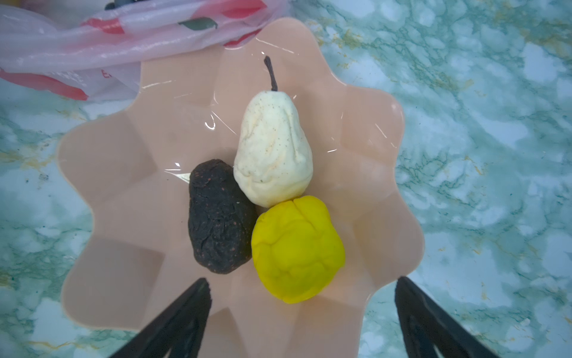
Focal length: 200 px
Prompt: Tell me whether the plate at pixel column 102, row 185 is left or right of the end effector.
Response: left

Prompt: in gripper-cam coordinates, is the plate an up move or a down move?
Response: up

Prompt: I want to know how far the plate is from the camera. Report lengths in centimetres. Leave out the unit.
Response: 14.7

Prompt: Would the gripper still be short of the lemon after advancing 8 cm in the direction it points?
Response: No.

